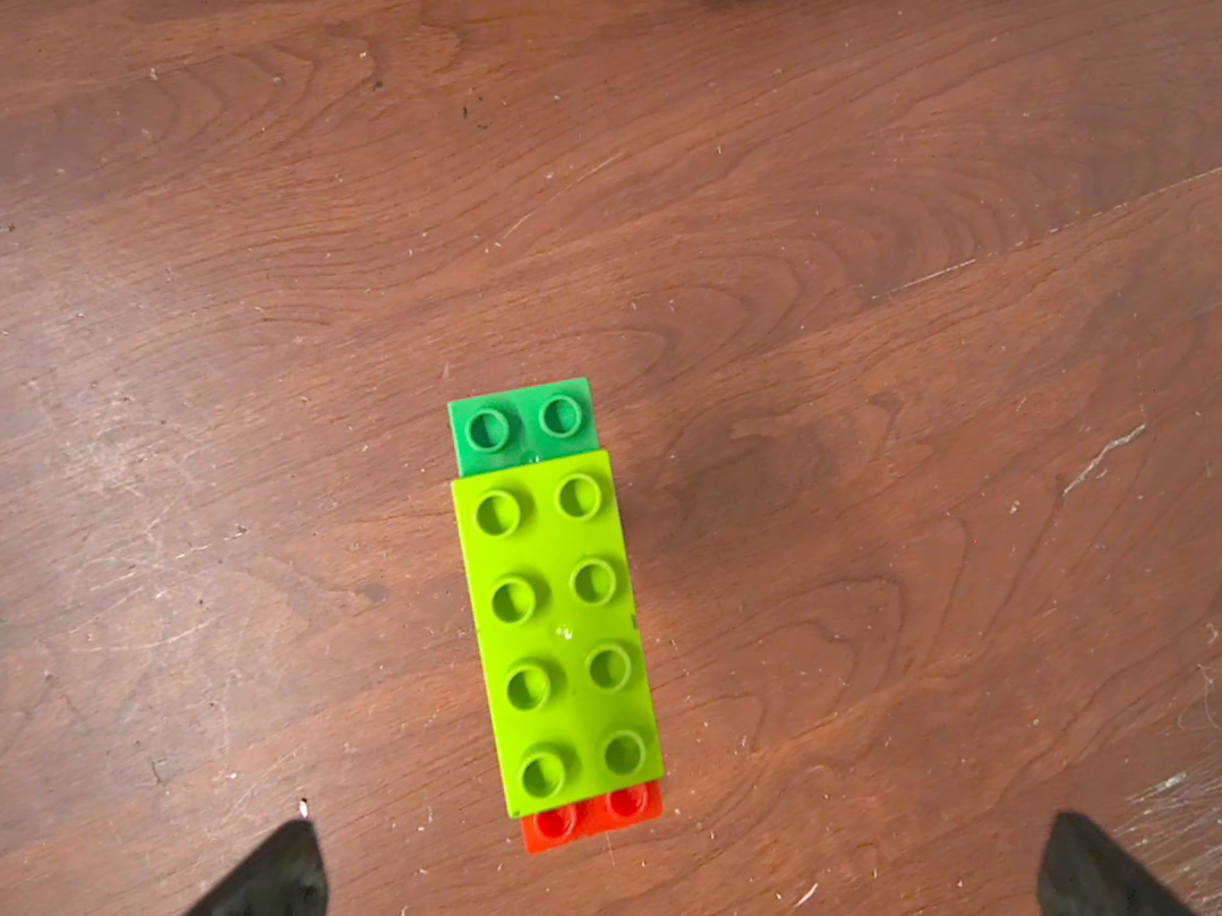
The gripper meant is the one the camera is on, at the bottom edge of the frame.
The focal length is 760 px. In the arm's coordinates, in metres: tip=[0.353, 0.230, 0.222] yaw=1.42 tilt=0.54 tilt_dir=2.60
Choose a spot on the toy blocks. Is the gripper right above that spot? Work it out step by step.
Toy blocks: at (567, 633)
Going straight down, the gripper lands at: (626, 709)
Gap right in the picture ≈ -0.012 m
Gap up in the picture ≈ 0.014 m
Picture right, in the arm's axes = (cos(yaw), sin(yaw)) = (cos(1.42), sin(1.42)) = (0.150, 0.989)
Picture up, in the arm's axes = (-sin(yaw), cos(yaw)) = (-0.989, 0.150)
Move = gap right · picture right + gap up · picture up = -0.012 · (0.150, 0.989) + 0.014 · (-0.989, 0.150) = (-0.016, -0.010) m
Target = tip + move = (0.353, 0.230) + (-0.016, -0.010) = (0.337, 0.220) m
Length of the move = √((-0.016)² + (-0.010)²) = 0.019 m
Lined up (within 0.02 m)? 0.019 < 0.02, so yes
